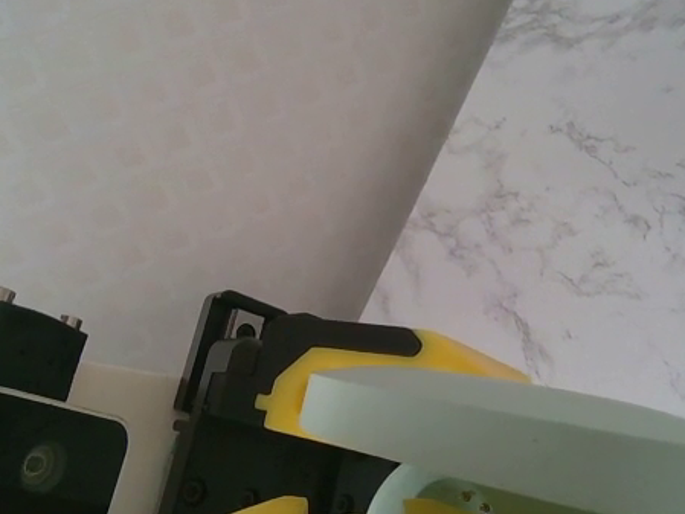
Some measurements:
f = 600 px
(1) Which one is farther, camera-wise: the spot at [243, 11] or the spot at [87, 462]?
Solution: spot at [243, 11]
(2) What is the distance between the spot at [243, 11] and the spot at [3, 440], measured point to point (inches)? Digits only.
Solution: 22.8
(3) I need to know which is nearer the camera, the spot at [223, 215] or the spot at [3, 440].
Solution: spot at [3, 440]
